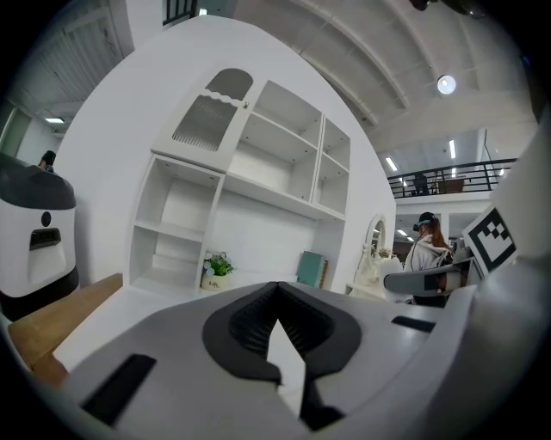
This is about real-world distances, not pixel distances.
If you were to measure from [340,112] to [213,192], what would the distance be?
159.6 cm

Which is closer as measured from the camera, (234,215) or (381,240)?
(234,215)

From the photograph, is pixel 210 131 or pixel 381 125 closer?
pixel 210 131

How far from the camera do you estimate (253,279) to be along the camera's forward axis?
727 mm

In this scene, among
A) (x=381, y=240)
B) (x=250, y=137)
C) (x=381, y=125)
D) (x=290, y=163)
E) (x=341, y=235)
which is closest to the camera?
(x=250, y=137)

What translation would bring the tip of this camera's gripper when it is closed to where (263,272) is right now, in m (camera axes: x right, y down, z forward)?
(-0.086, 0.274, 0.661)

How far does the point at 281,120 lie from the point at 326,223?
0.794 metres

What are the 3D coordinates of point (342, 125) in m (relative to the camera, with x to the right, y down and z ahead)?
(0.701, -1.009, 1.123)

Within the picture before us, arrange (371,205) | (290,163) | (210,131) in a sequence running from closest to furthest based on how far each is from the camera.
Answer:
(210,131) < (290,163) < (371,205)

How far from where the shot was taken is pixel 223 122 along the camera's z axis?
1.377ft

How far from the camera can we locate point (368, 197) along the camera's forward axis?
1318mm

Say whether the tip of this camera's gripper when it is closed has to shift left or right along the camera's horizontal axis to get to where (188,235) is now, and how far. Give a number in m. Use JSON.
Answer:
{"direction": "left", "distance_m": 0.314}

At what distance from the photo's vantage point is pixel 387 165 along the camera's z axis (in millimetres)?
3927

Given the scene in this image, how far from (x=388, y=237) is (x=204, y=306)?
2475mm

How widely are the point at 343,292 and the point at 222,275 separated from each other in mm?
1226

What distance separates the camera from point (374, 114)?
3320mm

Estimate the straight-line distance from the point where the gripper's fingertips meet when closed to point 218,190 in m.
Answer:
0.418

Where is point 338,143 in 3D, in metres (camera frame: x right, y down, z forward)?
(0.483, -0.599, 0.867)

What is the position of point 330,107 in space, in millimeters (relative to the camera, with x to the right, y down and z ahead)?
(561, -1178, 1052)

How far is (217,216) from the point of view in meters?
0.654

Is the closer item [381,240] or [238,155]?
[238,155]

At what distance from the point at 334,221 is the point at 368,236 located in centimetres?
86.6

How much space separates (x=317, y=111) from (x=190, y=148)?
0.764 metres

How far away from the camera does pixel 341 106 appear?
116.2 centimetres

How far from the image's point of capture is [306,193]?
0.644m

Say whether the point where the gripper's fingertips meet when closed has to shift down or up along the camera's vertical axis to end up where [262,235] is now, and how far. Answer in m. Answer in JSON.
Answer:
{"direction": "down", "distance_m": 0.036}

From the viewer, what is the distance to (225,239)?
2.212 ft
